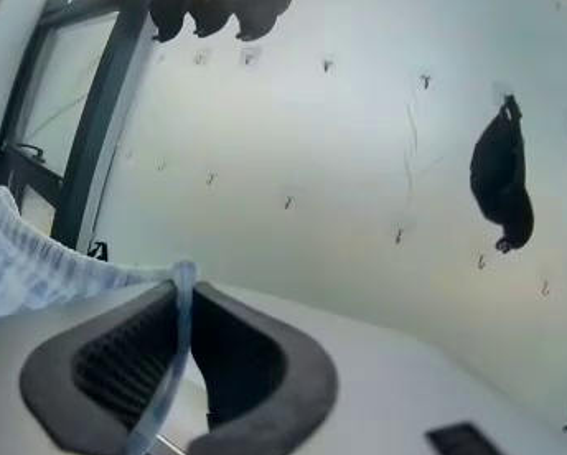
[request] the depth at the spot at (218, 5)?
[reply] About 53.3cm from the camera.
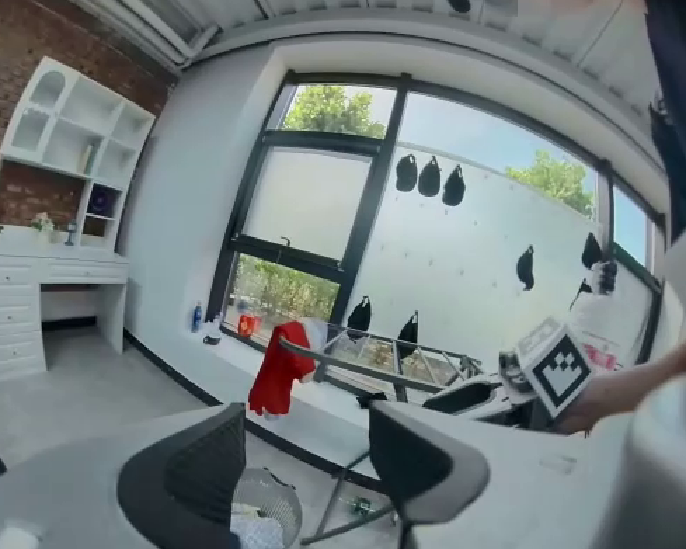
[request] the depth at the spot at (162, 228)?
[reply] About 123.9cm from the camera.
